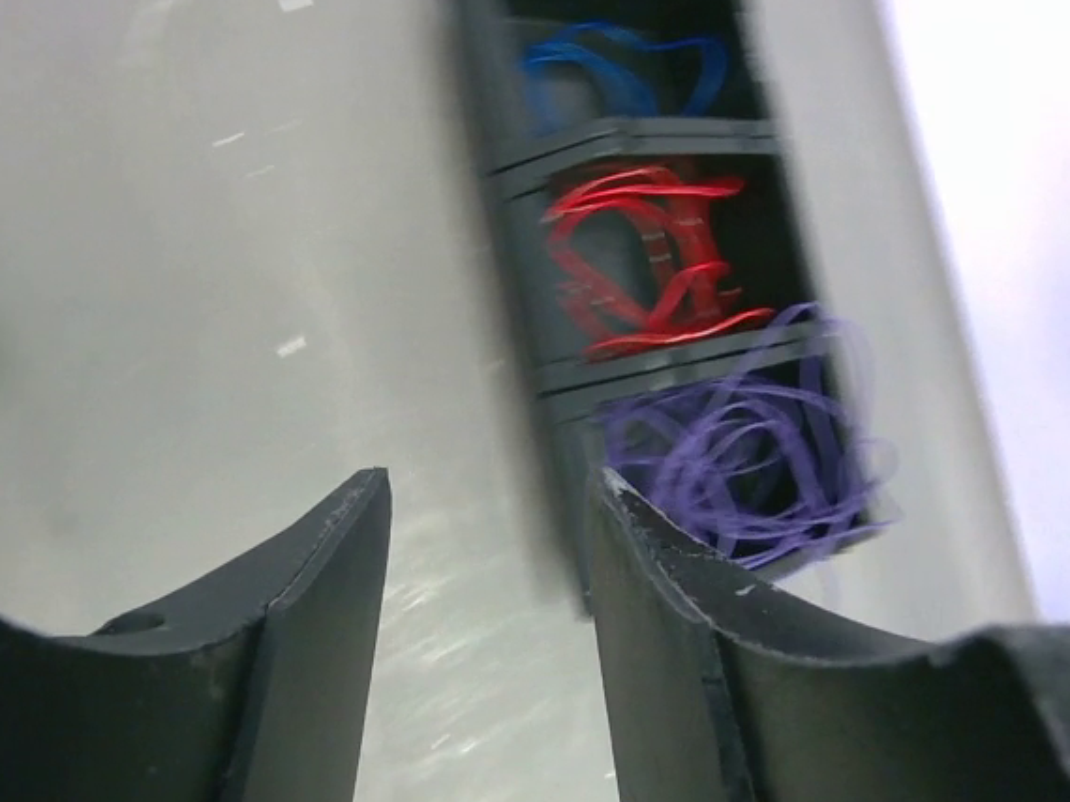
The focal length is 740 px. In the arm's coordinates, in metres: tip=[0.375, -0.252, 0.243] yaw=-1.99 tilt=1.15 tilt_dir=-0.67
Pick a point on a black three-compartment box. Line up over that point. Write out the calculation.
Black three-compartment box: pixel (592, 42)
Spot straight below the gripper: (264, 522)
Gap right in the image ≈ 0.185 m
Gap up in the image ≈ 0.308 m
Image right, in the arm's axes = (cos(yaw), sin(yaw)) = (cos(-1.99), sin(-1.99)) = (-0.407, -0.913)
Image up, in the arm's axes = (-sin(yaw), cos(yaw)) = (0.913, -0.407)
Move = gap right · image right + gap up · image up = 0.185 · (-0.407, -0.913) + 0.308 · (0.913, -0.407) = (0.206, -0.294) m
Goal = tip + move = (0.375, -0.252) + (0.206, -0.294) = (0.581, -0.546) m
Distance to move = √(0.206² + (-0.294)²) = 0.359 m
Lined up to begin with (within 0.02 m)? 0.359 ≥ 0.02, so no
